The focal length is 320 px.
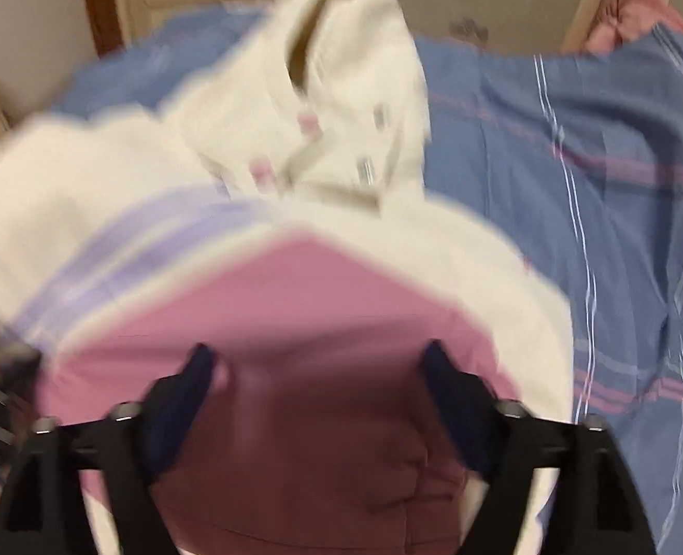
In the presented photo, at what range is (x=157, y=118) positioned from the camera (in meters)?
0.205

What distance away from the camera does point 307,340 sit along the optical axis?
119 mm

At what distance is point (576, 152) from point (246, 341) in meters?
0.499

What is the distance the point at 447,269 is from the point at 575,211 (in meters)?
0.259

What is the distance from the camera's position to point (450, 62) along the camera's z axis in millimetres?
445

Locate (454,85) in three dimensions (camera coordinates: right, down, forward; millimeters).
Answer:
(180, -291, 404)

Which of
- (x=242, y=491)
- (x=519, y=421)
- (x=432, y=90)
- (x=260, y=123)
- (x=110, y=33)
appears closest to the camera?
(x=519, y=421)

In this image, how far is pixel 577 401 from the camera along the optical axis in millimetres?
194

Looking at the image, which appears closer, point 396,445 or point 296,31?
point 396,445

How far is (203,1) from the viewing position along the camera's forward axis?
2.078 ft

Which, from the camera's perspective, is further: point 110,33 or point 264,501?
point 110,33

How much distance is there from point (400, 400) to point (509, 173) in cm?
29.7

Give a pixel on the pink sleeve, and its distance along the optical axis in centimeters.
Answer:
[304, 453], 11.5 centimeters

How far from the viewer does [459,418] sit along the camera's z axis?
76 mm

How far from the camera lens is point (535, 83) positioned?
441 millimetres

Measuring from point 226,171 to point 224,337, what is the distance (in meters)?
0.123

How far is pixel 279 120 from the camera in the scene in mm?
194

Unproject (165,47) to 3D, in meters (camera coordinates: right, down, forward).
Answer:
(-0.282, -0.373, 0.357)
